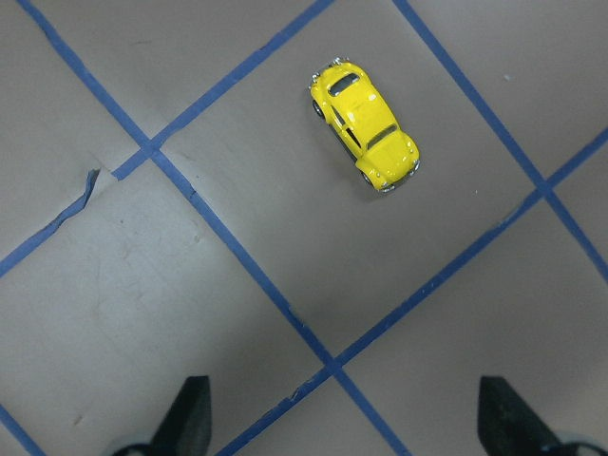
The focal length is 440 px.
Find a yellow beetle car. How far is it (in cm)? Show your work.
Pixel: (347, 100)
Edge pixels: (324, 69), (404, 180)
Span in pixels = sqrt((404 - 324)**2 + (180 - 69)**2) = 137 px
Actual span ~ 11.3 cm
Depth = focal length * actual span / span in pixels = 440 * 11.3 / 137 = 36.3 cm
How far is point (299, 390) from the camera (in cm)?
38.2
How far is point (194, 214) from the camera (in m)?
0.37
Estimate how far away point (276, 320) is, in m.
0.38
